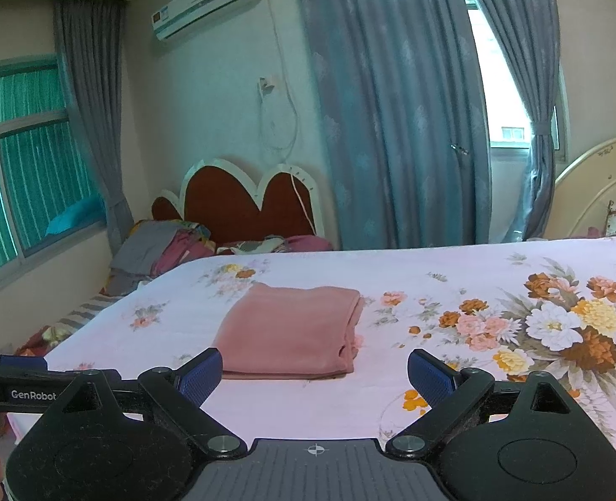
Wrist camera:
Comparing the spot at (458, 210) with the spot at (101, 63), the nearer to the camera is the spot at (458, 210).
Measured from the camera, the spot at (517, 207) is 1.40 m away.
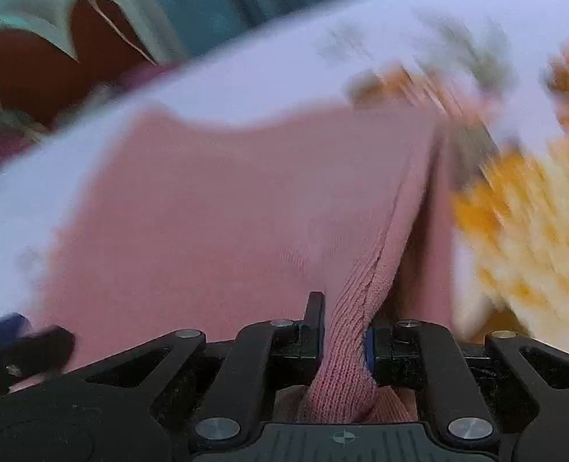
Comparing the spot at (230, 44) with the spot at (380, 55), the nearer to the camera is the spot at (380, 55).
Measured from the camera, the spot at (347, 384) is 0.12 m away.
